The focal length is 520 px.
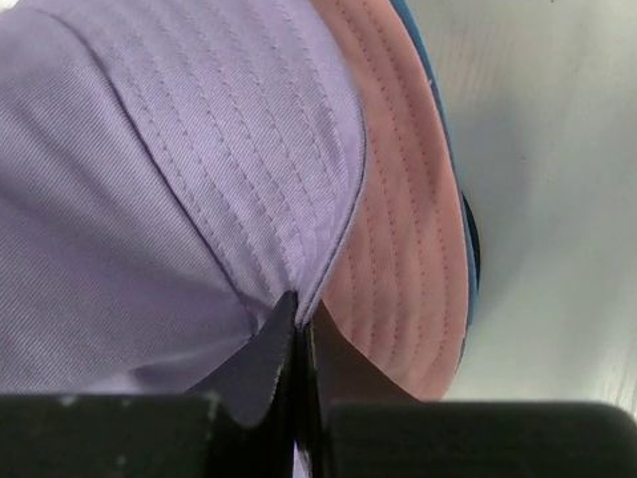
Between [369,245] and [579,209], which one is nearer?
[369,245]

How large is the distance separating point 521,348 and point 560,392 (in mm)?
25

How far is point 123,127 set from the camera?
0.140m

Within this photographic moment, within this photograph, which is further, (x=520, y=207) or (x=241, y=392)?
(x=520, y=207)

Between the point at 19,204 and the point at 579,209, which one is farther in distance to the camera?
the point at 579,209

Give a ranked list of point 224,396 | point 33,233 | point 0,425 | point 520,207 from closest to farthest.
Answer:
1. point 0,425
2. point 224,396
3. point 33,233
4. point 520,207

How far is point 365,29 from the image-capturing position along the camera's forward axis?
14.5cm

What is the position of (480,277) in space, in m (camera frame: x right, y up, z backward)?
(0.081, -0.019, -0.262)

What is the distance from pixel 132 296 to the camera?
0.449ft

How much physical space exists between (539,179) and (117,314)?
19.7 cm

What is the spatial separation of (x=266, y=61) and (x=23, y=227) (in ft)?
0.251

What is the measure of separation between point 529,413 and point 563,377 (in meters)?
0.224

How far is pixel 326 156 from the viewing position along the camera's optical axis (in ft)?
0.452

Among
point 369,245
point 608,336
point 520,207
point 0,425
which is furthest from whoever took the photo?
point 520,207

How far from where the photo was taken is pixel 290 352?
10.1 centimetres

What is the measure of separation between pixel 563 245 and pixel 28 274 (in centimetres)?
21.2

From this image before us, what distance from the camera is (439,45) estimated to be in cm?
28.9

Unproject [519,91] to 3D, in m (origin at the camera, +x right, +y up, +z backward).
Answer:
(0.098, 0.072, -0.255)

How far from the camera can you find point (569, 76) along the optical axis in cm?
23.8

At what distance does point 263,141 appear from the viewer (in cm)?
14.0

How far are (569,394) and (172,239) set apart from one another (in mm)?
187

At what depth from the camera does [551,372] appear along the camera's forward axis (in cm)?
23.5

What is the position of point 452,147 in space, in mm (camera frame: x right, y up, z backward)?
(72, 49, -282)
